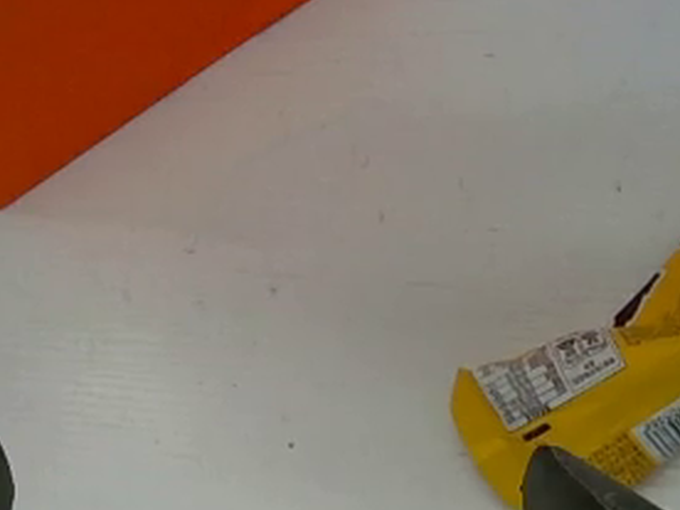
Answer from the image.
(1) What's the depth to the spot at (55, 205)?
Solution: 0.409 m
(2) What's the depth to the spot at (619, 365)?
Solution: 0.272 m
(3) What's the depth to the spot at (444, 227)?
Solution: 0.343 m
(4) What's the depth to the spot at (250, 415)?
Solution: 0.349 m
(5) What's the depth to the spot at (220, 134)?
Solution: 0.388 m
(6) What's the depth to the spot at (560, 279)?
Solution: 0.323 m
